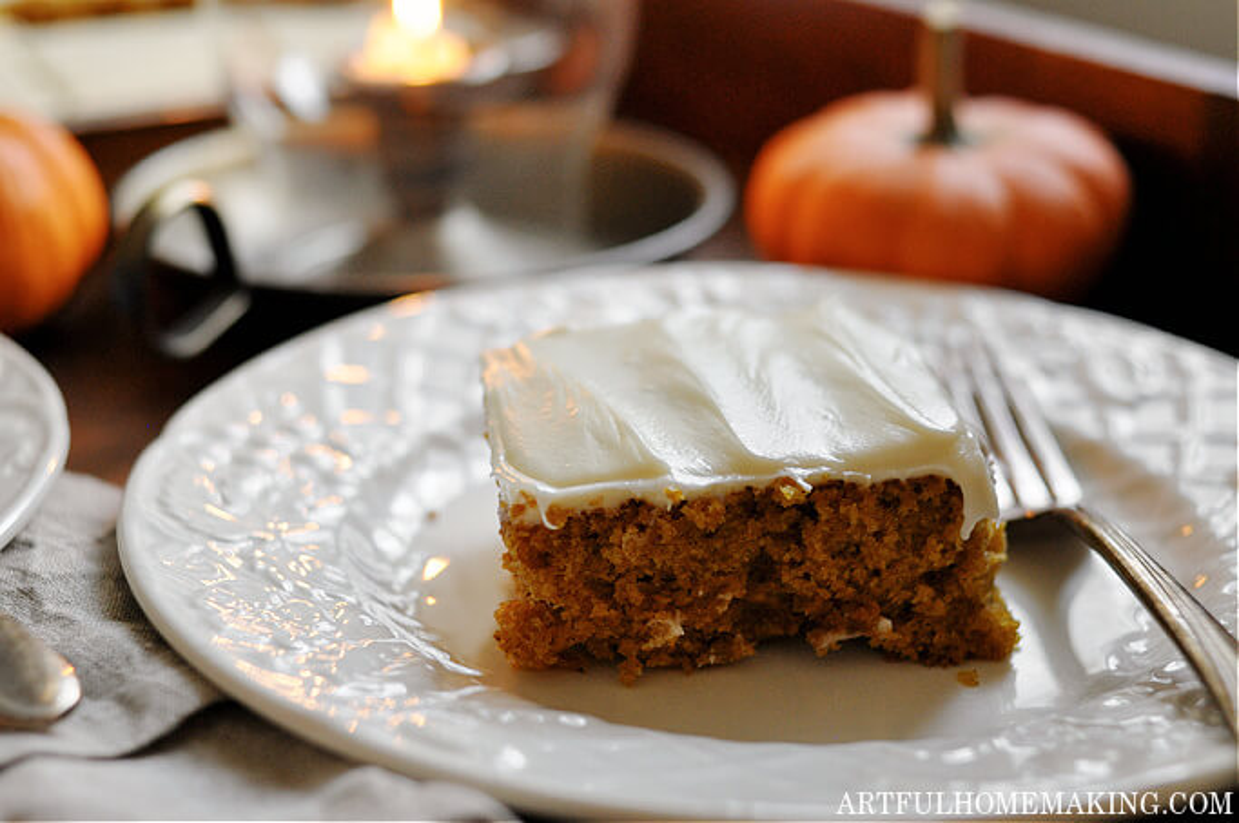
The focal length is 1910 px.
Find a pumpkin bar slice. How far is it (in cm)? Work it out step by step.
Location: (737, 495)
Endpoints: (494, 470), (1002, 528)
Apparent size = √((1002 - 494)² + (528 - 470)²) = 511 px
Actual size ≈ 6.8 cm
Depth = focal length · actual size / apparent size = 1910 · 6.8 / 511 = 25.4 cm
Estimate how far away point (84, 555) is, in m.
0.259
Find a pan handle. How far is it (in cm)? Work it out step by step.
Location: (147, 280)
Endpoints: (165, 187), (193, 356)
Apparent size = √((193 - 165)² + (356 - 187)²) = 171 px
Actual size ≈ 2.9 cm
Depth = focal length · actual size / apparent size = 1910 · 2.9 / 171 = 32.4 cm
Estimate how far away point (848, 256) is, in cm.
35.8
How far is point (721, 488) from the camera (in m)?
0.247
